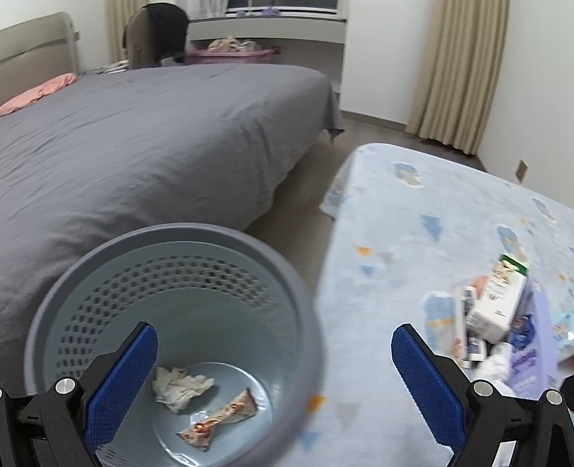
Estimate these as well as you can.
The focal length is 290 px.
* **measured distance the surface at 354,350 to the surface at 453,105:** 1.93 meters
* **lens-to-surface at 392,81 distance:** 1.75 meters
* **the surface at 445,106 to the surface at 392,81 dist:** 0.41 meters
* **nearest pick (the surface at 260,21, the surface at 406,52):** The surface at 406,52
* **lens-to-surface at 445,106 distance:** 1.60 meters
